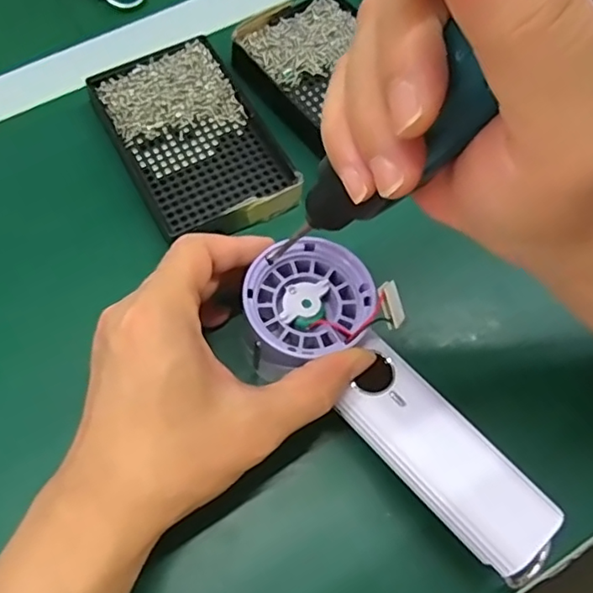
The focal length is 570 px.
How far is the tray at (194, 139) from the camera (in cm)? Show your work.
Opposite edges: (150, 54), (246, 228)
True size ≈ 12.6 cm
Size in pixels = √((246 − 150)² + (228 − 54)²) = 199 px
Depth = focal length × true size / size in pixels = 570 × 12.6 / 199 = 36.1 cm
